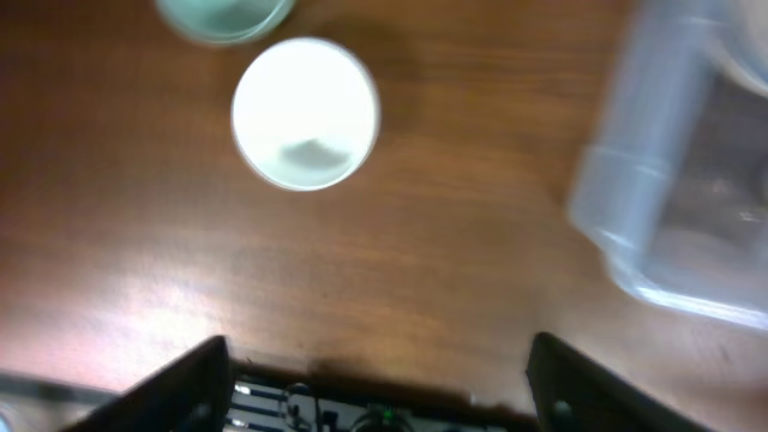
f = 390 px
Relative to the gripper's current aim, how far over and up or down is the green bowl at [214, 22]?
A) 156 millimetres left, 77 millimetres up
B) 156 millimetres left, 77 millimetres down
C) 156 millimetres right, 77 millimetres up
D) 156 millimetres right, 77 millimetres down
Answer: A)
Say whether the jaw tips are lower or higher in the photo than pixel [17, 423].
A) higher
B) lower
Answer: A)
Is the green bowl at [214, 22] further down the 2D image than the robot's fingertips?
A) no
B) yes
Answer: A)
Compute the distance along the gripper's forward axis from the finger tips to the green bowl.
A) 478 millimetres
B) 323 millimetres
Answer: B)
